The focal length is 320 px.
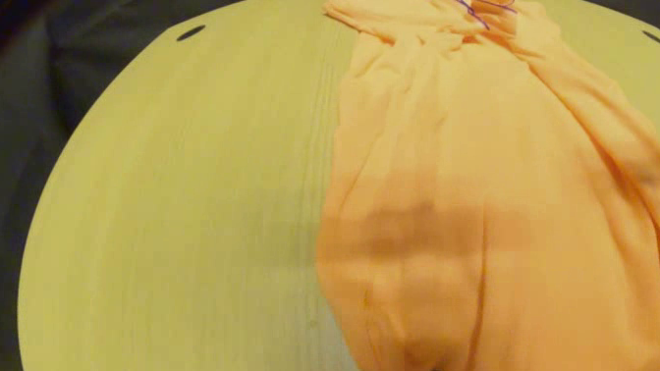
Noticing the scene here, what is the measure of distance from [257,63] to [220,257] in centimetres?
24.3

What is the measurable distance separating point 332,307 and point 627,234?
173 mm

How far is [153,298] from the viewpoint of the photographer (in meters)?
0.173

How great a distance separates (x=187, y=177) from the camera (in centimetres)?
23.0

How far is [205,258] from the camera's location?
18.0 centimetres

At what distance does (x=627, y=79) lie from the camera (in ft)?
0.683

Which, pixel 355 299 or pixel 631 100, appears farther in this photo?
pixel 631 100

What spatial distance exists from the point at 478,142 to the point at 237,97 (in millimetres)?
215

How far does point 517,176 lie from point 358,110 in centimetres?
11.7

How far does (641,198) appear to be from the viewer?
12.2cm

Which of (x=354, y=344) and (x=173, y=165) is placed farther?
(x=173, y=165)

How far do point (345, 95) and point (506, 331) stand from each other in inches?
8.09

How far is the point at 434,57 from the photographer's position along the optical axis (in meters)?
0.238

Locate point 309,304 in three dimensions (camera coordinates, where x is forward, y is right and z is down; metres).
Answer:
(0.147, -0.012, 0.066)

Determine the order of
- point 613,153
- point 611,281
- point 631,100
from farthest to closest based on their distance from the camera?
point 631,100 > point 613,153 > point 611,281

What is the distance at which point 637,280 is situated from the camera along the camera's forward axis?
10.0cm

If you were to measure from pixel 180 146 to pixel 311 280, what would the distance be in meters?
0.189

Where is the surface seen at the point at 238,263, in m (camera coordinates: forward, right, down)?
(0.172, -0.055, 0.048)

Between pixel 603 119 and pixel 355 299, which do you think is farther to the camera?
pixel 603 119

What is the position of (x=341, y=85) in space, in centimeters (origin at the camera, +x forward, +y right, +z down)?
(24.4, 0.5, -9.2)

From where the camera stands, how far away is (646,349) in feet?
0.247

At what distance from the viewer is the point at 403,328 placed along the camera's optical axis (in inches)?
4.87

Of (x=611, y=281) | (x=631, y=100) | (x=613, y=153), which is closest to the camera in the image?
(x=611, y=281)
